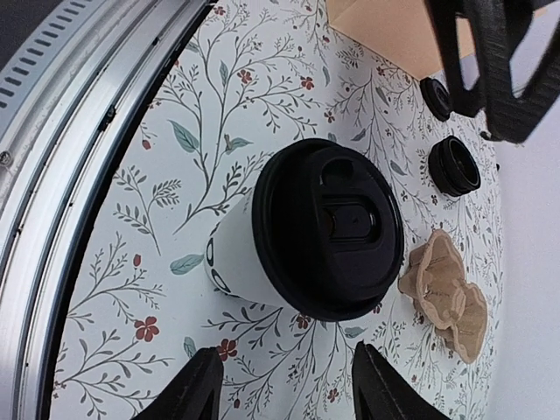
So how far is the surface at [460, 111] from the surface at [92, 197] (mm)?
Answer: 245mm
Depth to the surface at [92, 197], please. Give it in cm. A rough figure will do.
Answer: The surface at [92, 197] sits about 18cm away.
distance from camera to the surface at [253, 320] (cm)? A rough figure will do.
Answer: Somewhere near 23cm.
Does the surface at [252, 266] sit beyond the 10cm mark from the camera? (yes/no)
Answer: yes
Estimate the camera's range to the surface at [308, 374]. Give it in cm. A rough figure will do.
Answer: Maybe 24cm.
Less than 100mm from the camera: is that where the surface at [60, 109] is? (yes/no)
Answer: no
